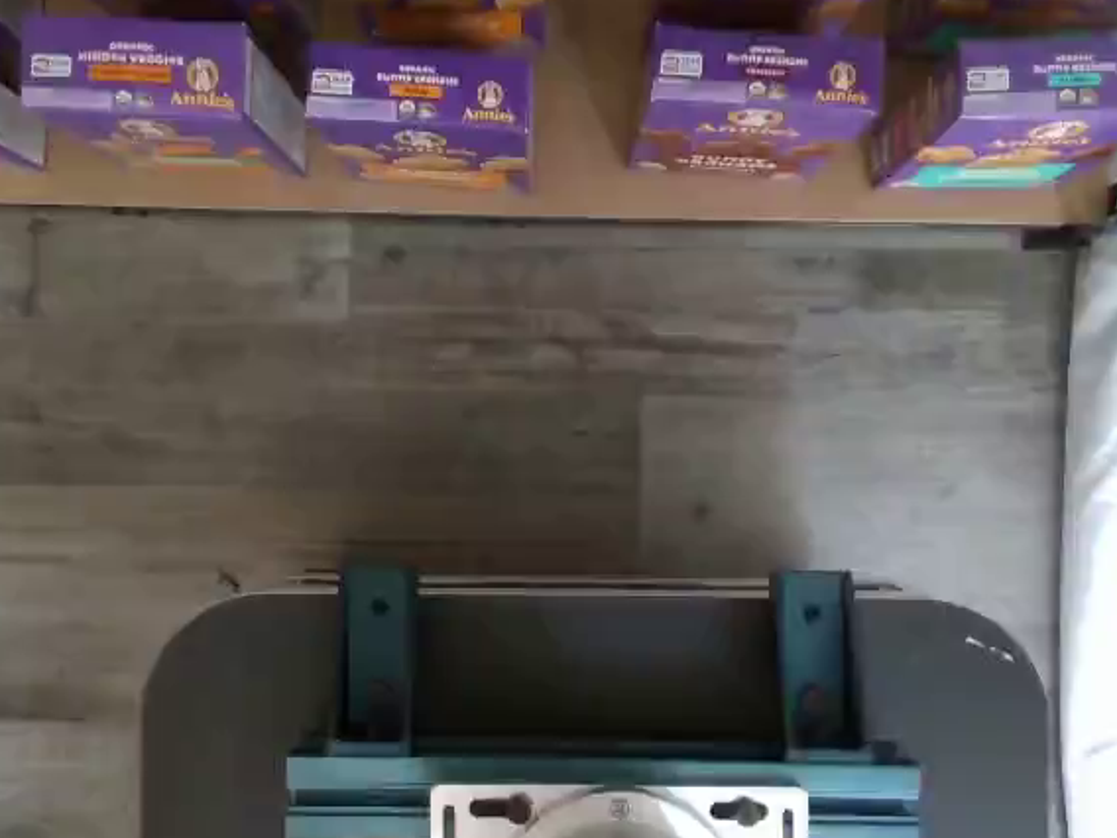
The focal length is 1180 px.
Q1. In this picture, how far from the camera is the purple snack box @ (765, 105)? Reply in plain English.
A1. Measured from the camera, the purple snack box @ (765, 105) is 71.6 cm away.

